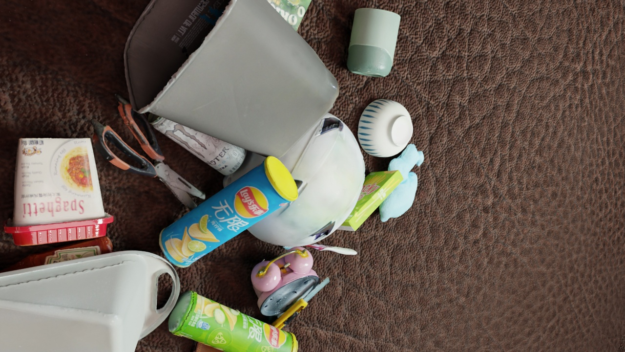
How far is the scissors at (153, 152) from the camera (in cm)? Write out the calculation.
Edges: (93, 120), (192, 208)
True size parallel to the image plane ≈ 19.2 cm
Apparent size = sqrt((192 - 93)^2 + (208 - 120)^2) = 132 px
Focal length ≈ 450 px
Depth = focal length * true size / apparent size = 450 * 19.2 / 132 = 65.5 cm
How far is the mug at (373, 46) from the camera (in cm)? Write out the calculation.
Edges: (378, 9), (367, 75)
True size parallel to the image plane ≈ 12.3 cm
Apparent size = sqrt((378 - 367)^2 + (75 - 9)^2) = 67 px
Depth = focal length * true size / apparent size = 450 * 12.3 / 67 = 82.6 cm
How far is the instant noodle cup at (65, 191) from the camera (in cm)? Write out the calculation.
Edges: (8, 219), (113, 219)
True size parallel to the image plane ≈ 13.3 cm
Apparent size = 113 - 8 = 105 px
Depth = focal length * true size / apparent size = 450 * 13.3 / 105 = 57.0 cm
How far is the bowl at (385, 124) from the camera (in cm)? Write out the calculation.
Edges: (385, 99), (385, 157)
True size parallel to the image plane ≈ 11.5 cm
Apparent size = 157 - 99 = 58 px
Depth = focal length * true size / apparent size = 450 * 11.5 / 58 = 89.2 cm
